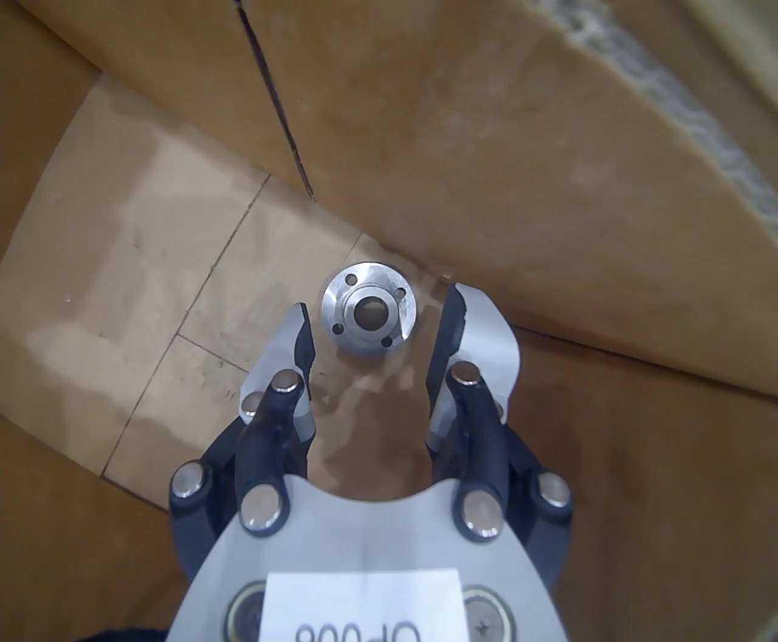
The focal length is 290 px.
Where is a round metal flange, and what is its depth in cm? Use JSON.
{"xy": [368, 316], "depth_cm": 16.7}
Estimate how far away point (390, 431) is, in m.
0.20
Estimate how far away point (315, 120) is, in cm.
7.7
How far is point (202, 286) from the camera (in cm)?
17.0
